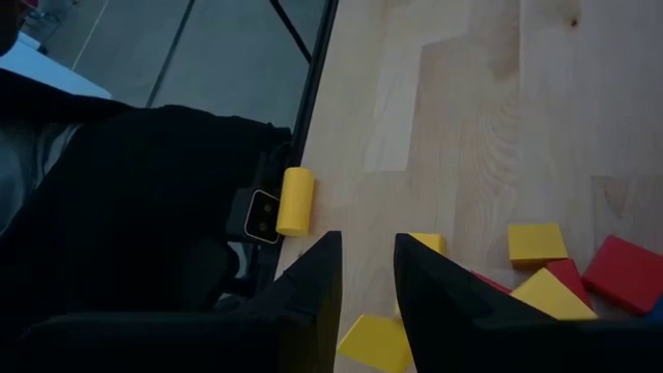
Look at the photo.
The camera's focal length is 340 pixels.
Question: If the yellow block at (542, 291) must end up exactly halfway across the photo, which way does it travel, left or right?
Answer: Left.

Question: To retreat from the yellow block at (542, 291), should a gripper at the image's centre head right or left in the picture?
Answer: Left.

